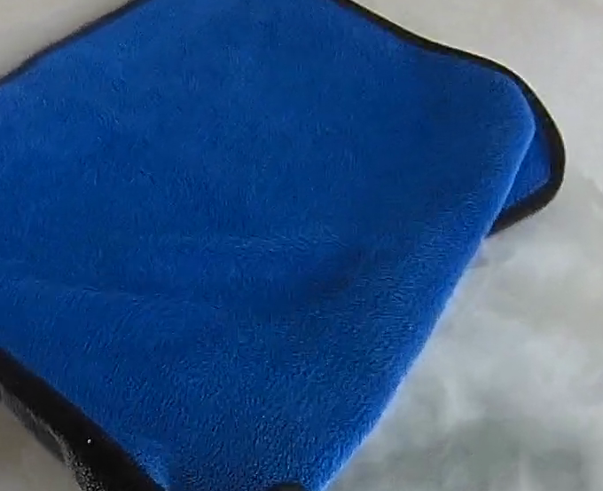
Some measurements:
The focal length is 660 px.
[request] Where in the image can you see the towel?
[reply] [199, 206]
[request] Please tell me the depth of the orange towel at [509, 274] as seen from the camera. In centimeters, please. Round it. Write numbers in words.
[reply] no orange towel in this image
